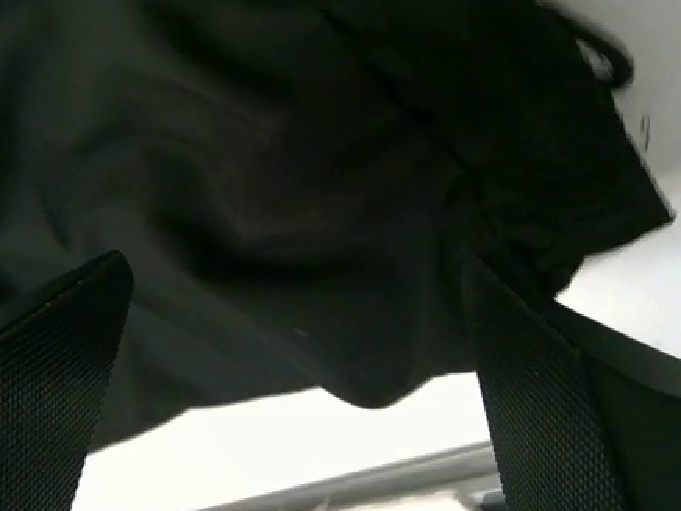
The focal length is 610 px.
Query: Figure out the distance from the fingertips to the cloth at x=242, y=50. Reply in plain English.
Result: Close to 6 cm.
